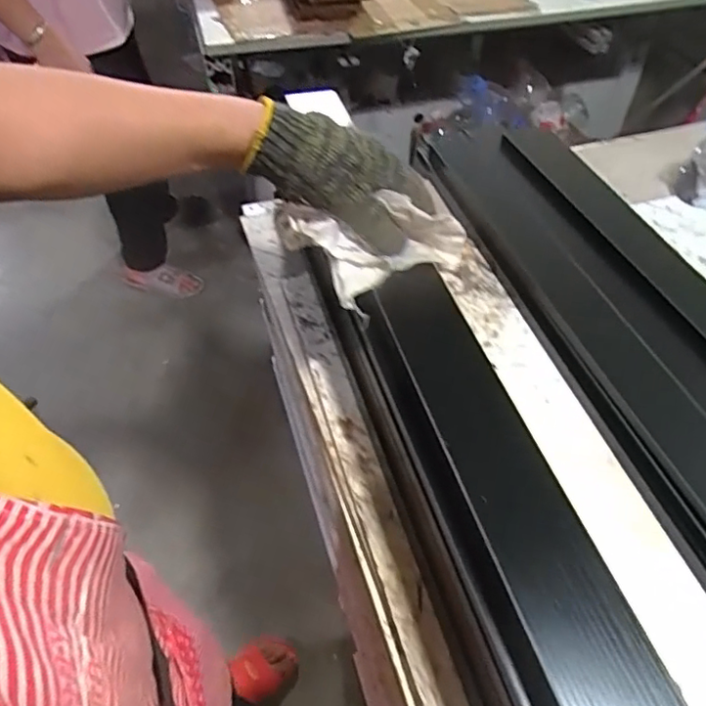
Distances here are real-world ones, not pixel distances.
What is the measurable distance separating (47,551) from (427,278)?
1.001 feet

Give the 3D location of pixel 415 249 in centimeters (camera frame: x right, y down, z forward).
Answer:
(4.8, -8.0, 44.2)

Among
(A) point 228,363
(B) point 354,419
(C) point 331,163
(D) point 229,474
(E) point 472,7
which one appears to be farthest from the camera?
(A) point 228,363

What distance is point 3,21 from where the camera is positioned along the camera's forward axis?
1098 millimetres

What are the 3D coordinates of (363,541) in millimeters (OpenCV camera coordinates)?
(8, 140, 437)

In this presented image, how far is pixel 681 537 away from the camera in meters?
0.415

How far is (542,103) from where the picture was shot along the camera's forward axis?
5.017 ft

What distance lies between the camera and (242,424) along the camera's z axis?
1.606 meters

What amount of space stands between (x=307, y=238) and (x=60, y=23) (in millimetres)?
1176

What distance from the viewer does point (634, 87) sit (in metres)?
1.758

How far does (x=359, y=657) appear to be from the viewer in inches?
45.84

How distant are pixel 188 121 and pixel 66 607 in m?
0.289

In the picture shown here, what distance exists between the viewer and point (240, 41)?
1156 millimetres

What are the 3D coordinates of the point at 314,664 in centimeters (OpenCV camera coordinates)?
(-7.6, 62.8, 119.2)

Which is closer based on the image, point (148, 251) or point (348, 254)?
point (348, 254)

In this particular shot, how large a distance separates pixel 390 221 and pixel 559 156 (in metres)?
0.421

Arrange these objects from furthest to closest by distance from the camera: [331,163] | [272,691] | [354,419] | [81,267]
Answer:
[81,267]
[272,691]
[354,419]
[331,163]

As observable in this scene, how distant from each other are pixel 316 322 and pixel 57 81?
29.3 centimetres

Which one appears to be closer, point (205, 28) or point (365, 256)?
point (365, 256)

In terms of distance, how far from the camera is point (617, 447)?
1.530ft

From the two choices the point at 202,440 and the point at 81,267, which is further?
the point at 81,267

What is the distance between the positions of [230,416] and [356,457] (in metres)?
1.209

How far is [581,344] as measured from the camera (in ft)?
1.663
